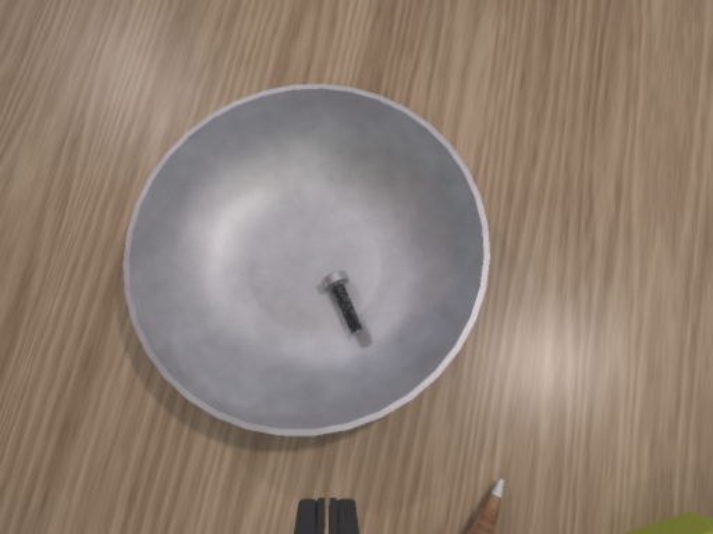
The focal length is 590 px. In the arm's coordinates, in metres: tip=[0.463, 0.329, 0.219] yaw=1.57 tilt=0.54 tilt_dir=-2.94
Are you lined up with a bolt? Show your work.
Bolt: pixel (343, 299)
Going straight down, the gripper lands at: (363, 473)
Gap right in the image ≈ -0.010 m
Gap up in the image ≈ 0.092 m
Image right, in the arm's axes = (cos(yaw), sin(yaw)) = (cos(1.57), sin(1.57)) = (0.001, 1.000)
Image up, in the arm's axes = (-sin(yaw), cos(yaw)) = (-1.000, 0.001)
Move = gap right × image right + gap up × image up = -0.010 × (0.001, 1.000) + 0.092 × (-1.000, 0.001) = (-0.092, -0.010) m
New position = tip + move = (0.463, 0.329) + (-0.092, -0.010) = (0.371, 0.319) m
Length of the move = √((-0.092)² + (-0.010)²) = 0.093 m
Lined up (within 0.02 m)? 0.093 ≥ 0.02, so no
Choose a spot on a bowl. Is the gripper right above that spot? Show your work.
Bowl: pixel (275, 242)
Going straight down, the gripper lands at: (363, 473)
Gap right in the image ≈ -0.052 m
Gap up in the image ≈ 0.131 m
Image right, in the arm's axes = (cos(yaw), sin(yaw)) = (cos(1.57), sin(1.57)) = (0.001, 1.000)
Image up, in the arm's axes = (-sin(yaw), cos(yaw)) = (-1.000, 0.001)
Move = gap right × image right + gap up × image up = -0.052 × (0.001, 1.000) + 0.131 × (-1.000, 0.001) = (-0.131, -0.052) m
New position = tip + move = (0.463, 0.329) + (-0.131, -0.052) = (0.332, 0.277) m
Length of the move = √((-0.131)² + (-0.052)²) = 0.141 m
Lined up (within 0.02 m)? 0.141 ≥ 0.02, so no
